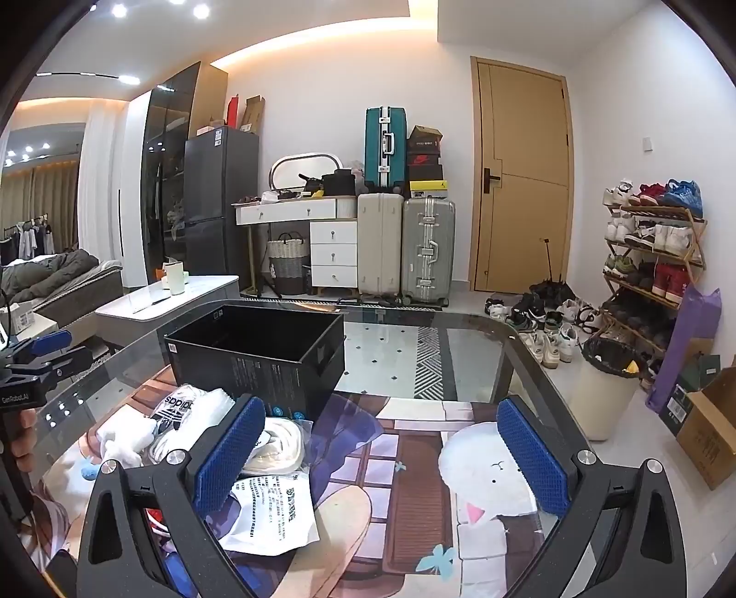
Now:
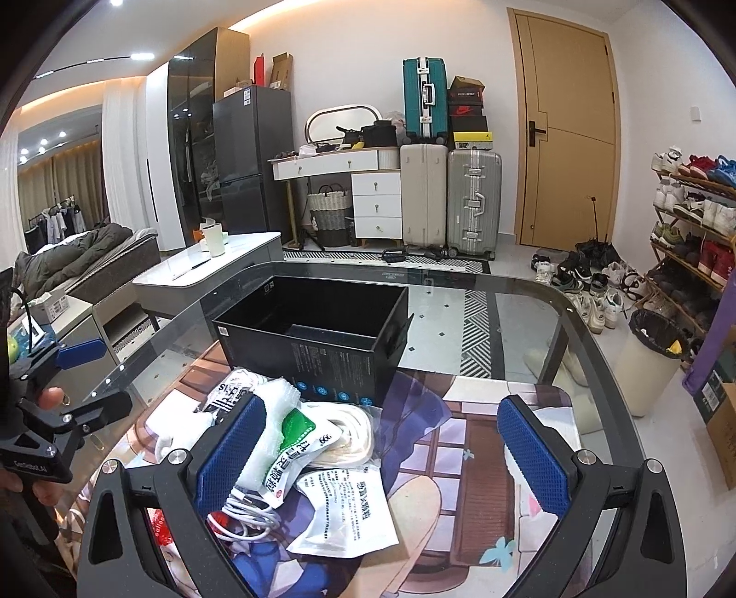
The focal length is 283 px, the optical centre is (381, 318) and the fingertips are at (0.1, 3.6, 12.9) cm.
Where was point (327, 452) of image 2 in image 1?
[257, 458]
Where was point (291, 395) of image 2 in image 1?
[227, 404]
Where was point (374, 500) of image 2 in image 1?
[301, 504]
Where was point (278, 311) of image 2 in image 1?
[224, 339]
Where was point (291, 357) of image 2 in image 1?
[231, 372]
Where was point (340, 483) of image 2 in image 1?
[269, 488]
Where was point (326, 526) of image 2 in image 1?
[252, 525]
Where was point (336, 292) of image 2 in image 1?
[279, 320]
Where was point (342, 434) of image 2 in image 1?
[272, 442]
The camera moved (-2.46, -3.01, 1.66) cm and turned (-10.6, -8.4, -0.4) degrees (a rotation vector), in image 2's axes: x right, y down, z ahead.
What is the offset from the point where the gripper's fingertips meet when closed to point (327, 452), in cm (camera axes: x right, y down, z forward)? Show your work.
In image 1: (257, 458)
Lens distortion: too large to triangulate
Depth by eye: about 18.9 cm
Right of the camera: about -4.0 cm
Down from the camera: about 9.9 cm
From the fingertips = (right, down, depth) - fingertips = (-4.0, 9.9, 18.9) - (0.1, 3.6, 12.9) = (-4.1, 6.3, 6.0) cm
If I closed now, would that point be between the fingertips? no
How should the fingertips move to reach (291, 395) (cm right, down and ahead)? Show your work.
In image 1: (227, 404)
Lens distortion: too large to triangulate
Depth by eye: about 21.0 cm
Right of the camera: about -7.1 cm
Down from the camera: about 6.1 cm
From the fingertips = (right, down, depth) - fingertips = (-7.1, 6.1, 21.0) - (0.1, 3.6, 12.9) = (-7.2, 2.5, 8.1) cm
If I closed now, would that point be between the fingertips? no
